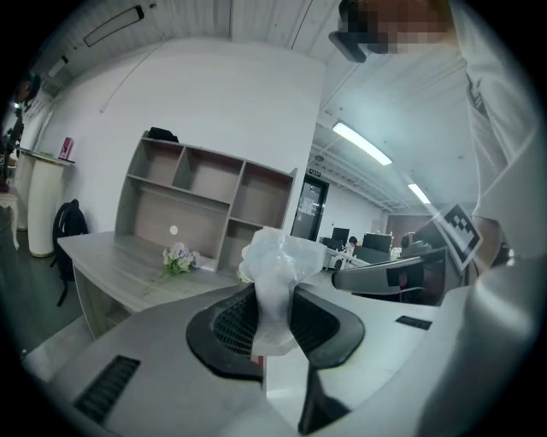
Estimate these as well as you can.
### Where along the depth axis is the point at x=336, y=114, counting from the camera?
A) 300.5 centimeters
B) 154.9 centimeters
B

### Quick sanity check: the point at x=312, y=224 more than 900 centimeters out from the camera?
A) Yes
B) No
B

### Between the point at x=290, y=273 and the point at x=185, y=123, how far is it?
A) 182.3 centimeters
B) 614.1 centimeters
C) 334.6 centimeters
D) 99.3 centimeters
D

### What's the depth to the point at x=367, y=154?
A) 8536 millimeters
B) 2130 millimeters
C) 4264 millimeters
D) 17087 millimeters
B

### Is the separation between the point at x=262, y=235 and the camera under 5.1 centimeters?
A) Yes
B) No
B

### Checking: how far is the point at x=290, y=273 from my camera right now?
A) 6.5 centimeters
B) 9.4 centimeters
B

